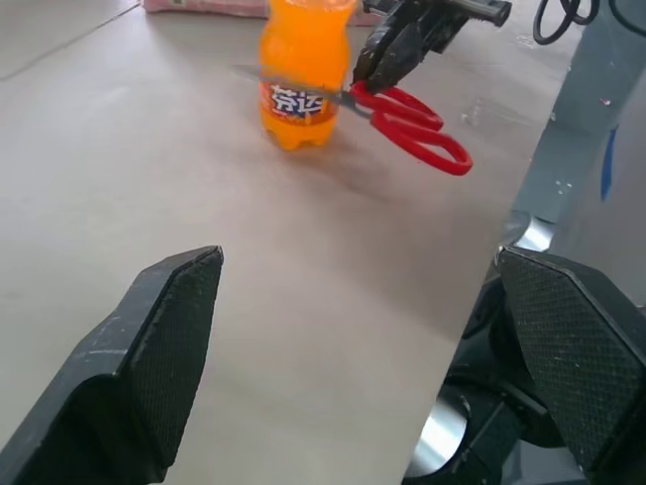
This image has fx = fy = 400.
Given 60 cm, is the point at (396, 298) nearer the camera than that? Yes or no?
Yes.

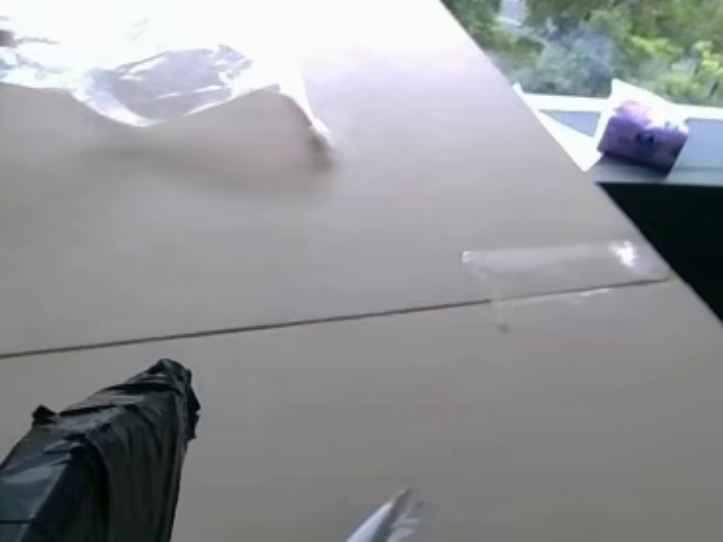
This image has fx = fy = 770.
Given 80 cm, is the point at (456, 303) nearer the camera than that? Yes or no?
Yes.

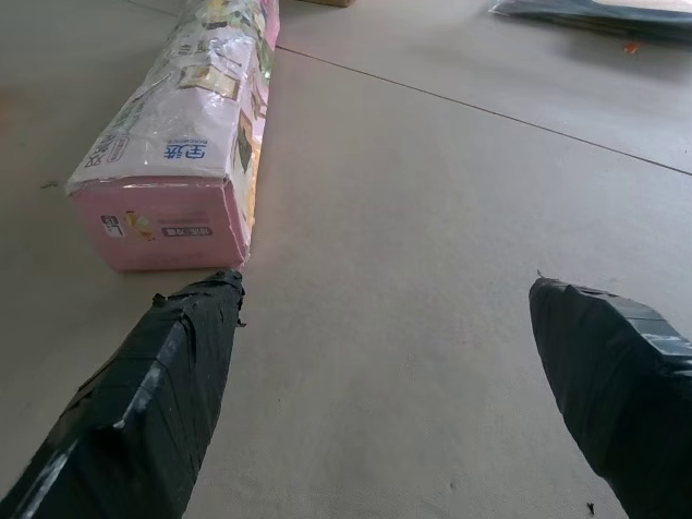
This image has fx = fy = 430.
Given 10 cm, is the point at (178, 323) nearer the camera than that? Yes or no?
Yes.

